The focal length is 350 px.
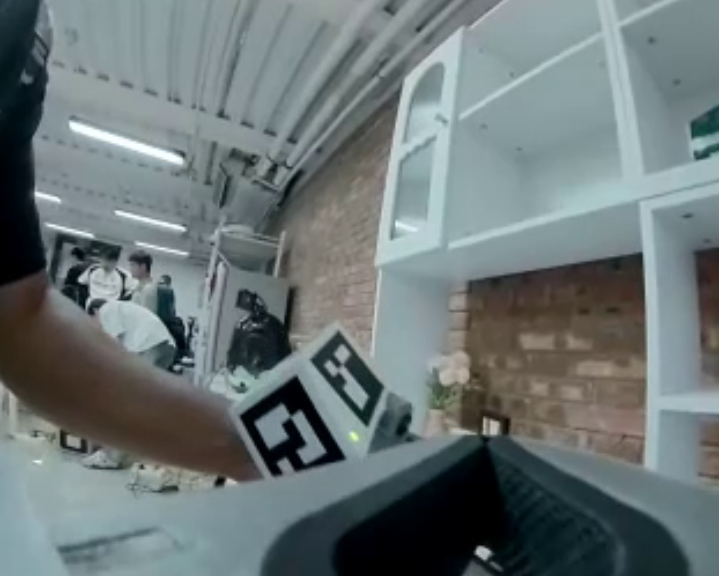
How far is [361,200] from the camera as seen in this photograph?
216.4 centimetres

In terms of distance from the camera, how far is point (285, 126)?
8.762 feet

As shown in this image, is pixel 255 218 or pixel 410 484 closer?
pixel 410 484

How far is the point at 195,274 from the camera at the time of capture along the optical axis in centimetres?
537.8

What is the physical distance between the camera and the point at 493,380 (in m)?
0.93

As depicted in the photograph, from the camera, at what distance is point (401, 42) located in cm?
163.9

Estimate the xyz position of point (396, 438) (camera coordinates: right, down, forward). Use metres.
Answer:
(0.022, 0.107, 0.243)

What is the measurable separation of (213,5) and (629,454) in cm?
315.4

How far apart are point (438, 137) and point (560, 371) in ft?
2.13

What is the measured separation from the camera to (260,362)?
188.2cm

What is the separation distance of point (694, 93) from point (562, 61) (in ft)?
0.96

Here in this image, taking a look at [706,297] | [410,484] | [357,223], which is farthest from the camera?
[357,223]

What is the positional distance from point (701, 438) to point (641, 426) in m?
0.13

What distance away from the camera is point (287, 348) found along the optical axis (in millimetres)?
1910

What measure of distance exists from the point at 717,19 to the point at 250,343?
6.780 ft

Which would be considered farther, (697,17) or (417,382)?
(417,382)

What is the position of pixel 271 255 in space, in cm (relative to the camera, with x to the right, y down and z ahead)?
(-95.9, -34.1, 396.0)

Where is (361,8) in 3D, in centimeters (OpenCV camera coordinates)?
(-8.5, -135.4, 146.3)

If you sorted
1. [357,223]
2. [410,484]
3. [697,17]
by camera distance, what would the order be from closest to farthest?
[410,484] < [697,17] < [357,223]

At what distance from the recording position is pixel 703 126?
263 millimetres

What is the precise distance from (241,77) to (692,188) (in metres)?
3.31

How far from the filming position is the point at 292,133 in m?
2.86
